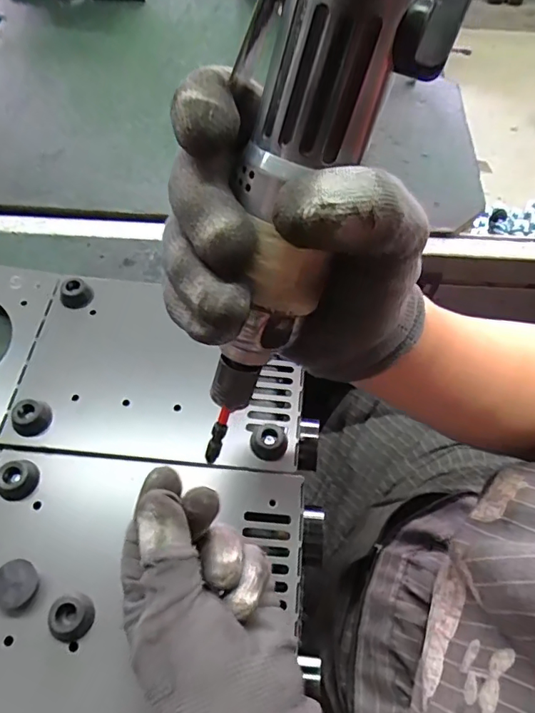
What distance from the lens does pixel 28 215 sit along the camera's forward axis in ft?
1.553

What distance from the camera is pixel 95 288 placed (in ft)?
1.356

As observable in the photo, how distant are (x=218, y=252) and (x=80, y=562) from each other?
9.49 inches

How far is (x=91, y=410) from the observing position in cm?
35.9

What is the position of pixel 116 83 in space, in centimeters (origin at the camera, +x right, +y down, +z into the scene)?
(-17.2, -31.3, 57.6)

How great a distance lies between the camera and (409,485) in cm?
51.4

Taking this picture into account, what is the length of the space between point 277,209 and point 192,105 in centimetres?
4.2

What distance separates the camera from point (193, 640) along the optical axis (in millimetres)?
218

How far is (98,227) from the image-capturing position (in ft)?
1.532

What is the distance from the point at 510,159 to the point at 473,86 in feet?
0.431

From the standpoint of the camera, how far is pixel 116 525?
0.322m

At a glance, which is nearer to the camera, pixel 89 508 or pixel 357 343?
pixel 357 343

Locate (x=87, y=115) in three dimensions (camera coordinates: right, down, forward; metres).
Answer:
(-0.198, -0.265, 0.554)

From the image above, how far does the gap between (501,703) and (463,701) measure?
0.99 inches

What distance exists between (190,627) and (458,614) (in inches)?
6.29

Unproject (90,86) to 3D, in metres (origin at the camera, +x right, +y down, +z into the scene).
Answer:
(-0.201, -0.306, 0.572)

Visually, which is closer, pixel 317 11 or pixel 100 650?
pixel 317 11

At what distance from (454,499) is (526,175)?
46.7cm

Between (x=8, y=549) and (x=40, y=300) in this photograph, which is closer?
(x=8, y=549)

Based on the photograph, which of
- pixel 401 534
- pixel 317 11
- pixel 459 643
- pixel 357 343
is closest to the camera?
pixel 317 11

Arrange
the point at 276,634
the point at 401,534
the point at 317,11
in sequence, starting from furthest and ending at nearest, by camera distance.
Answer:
the point at 401,534 > the point at 276,634 > the point at 317,11

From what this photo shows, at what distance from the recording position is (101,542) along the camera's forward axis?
0.316 metres

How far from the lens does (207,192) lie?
0.158 meters
